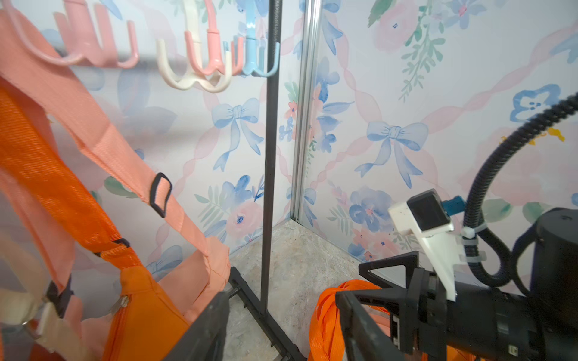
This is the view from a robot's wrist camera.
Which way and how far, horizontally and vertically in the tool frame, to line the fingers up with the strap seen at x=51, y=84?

left 15.4 cm, up 8.3 cm

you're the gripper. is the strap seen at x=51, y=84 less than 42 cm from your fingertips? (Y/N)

Y

